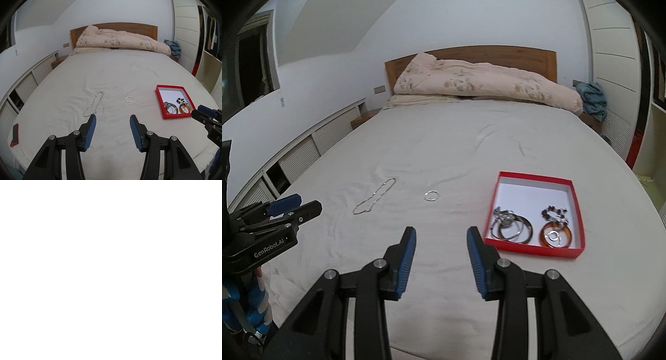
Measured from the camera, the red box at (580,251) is two hundred fifteen millimetres away.
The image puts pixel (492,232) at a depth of three hundred twenty-five millimetres.
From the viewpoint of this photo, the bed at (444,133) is seven hundred fifty-one millimetres away.
